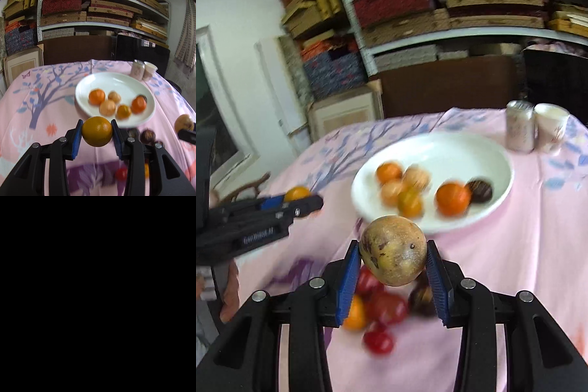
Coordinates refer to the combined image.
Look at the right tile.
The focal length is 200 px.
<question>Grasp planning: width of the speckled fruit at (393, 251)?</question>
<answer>4.0 centimeters</answer>
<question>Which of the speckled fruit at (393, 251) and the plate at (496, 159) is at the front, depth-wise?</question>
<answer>the speckled fruit</answer>
